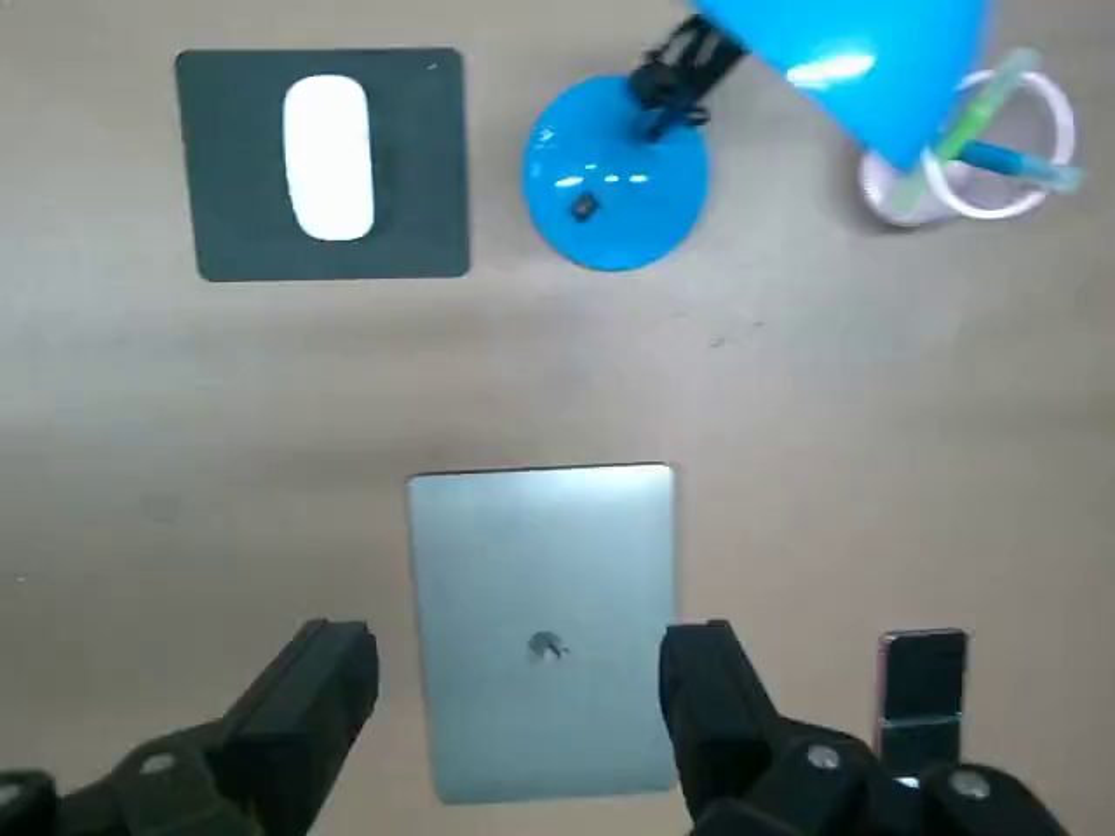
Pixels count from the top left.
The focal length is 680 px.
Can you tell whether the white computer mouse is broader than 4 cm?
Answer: yes
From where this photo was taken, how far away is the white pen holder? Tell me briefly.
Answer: Maybe 43.6 cm.
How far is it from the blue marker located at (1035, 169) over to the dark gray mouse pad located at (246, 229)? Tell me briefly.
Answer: 53.8 cm or so.
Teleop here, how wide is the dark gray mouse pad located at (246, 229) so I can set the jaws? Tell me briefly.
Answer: 20.6 cm
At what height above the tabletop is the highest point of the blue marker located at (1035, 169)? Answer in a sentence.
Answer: It reaches 11.0 cm.
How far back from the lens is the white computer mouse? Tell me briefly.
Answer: Around 46.8 cm.
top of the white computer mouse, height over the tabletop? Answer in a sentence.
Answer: It reaches 3.0 cm.
